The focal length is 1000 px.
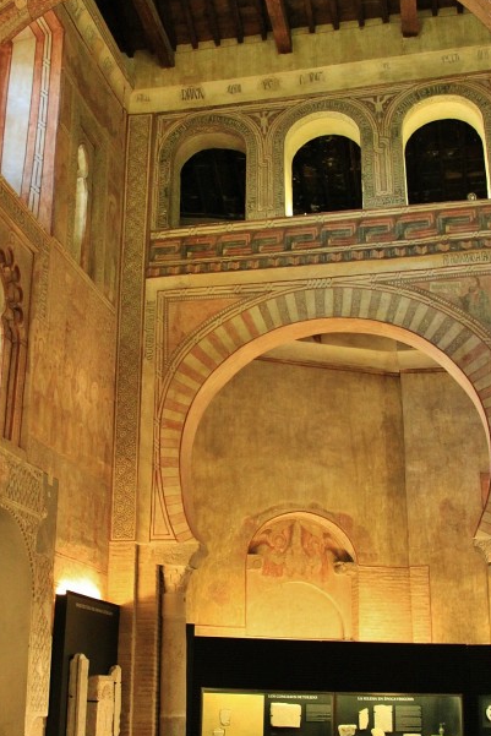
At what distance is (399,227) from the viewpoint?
1189 centimetres

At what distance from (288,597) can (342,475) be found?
209cm

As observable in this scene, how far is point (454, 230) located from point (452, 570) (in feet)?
19.8

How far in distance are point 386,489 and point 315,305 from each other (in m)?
5.10

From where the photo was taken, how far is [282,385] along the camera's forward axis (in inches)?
638

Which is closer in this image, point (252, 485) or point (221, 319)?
point (221, 319)

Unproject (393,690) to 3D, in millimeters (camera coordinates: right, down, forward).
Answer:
(1952, 4248, 13206)

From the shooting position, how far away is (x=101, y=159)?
12.2 metres

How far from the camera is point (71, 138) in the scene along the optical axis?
11175 mm

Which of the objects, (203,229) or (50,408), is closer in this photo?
(50,408)

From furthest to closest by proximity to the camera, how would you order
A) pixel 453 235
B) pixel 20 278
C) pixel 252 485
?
pixel 252 485
pixel 453 235
pixel 20 278

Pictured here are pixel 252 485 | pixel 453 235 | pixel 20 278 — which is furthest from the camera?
pixel 252 485

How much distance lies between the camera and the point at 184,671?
11.1 metres

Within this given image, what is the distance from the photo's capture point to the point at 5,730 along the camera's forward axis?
344 inches

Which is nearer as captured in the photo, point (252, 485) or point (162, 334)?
point (162, 334)

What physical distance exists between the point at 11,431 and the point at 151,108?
18.6 ft

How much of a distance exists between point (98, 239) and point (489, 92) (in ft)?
16.8

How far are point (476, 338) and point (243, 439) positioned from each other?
5.38 m

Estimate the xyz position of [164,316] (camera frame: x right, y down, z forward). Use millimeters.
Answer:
(-990, -630, 12183)

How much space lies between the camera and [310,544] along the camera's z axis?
1561 cm

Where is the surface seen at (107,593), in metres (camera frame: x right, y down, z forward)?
(-1.57, 2.55, 11.27)

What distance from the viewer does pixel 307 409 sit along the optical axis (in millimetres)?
16186

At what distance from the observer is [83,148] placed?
11.8m
